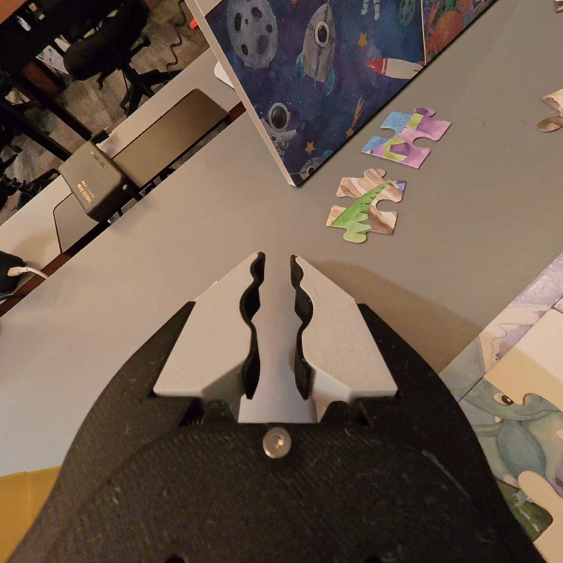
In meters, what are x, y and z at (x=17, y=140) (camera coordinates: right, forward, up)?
(-2.818, 2.518, 1.505)

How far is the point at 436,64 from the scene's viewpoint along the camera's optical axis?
199 millimetres

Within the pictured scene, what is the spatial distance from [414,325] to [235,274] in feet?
0.35

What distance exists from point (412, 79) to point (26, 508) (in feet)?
1.25

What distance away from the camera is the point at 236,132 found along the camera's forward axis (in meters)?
0.25

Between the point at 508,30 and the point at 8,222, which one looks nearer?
the point at 508,30

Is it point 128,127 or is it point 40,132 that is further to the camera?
point 40,132

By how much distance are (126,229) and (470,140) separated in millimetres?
317

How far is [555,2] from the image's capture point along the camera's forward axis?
0.600ft

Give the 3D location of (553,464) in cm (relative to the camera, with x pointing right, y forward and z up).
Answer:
(11.7, 10.1, -7.9)

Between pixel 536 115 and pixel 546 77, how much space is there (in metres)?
0.04

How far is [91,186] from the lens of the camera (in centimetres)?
27.0

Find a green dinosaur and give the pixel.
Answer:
(517, 426)

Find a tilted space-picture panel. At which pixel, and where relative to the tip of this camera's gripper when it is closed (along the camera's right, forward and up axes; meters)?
[320,76], offset (0.027, 0.010, 0.127)

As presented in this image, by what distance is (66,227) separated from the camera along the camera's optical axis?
294mm

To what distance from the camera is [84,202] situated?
0.26 meters

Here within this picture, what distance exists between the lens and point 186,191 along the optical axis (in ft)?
0.81

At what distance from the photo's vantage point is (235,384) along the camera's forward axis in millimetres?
68
